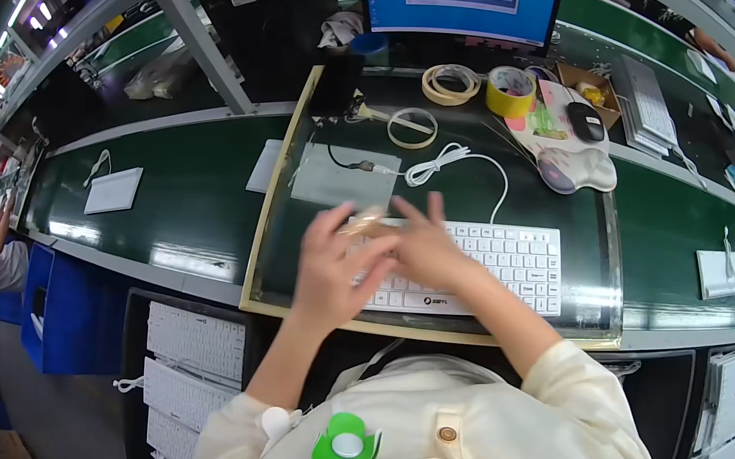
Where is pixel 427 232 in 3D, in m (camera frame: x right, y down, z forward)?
(0.070, 0.003, 0.358)

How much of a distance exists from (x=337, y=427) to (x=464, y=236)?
28.7cm

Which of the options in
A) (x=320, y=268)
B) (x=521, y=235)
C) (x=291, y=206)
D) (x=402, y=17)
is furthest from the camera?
(x=402, y=17)

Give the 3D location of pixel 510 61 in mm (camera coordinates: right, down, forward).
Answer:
(372, -462, 679)

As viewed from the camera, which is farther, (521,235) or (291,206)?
(291,206)

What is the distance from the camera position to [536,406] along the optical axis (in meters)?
0.21

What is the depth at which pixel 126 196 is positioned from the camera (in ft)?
2.20

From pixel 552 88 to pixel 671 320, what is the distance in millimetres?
566

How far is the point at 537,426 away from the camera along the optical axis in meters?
0.18

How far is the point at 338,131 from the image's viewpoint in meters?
0.64

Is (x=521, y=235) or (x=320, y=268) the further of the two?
(x=521, y=235)

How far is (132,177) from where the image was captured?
696 mm

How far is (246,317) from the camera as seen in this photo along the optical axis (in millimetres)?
551

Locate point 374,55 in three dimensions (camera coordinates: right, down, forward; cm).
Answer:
(0.8, -36.5, 57.6)

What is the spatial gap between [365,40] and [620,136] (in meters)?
0.65

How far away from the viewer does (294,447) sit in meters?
0.21

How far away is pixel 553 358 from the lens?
276 millimetres

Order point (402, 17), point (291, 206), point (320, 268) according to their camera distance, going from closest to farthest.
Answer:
point (320, 268)
point (291, 206)
point (402, 17)

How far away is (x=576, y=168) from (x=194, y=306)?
758 mm

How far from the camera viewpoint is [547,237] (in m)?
0.39

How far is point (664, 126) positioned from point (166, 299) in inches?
49.60

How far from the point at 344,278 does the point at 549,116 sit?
0.47m
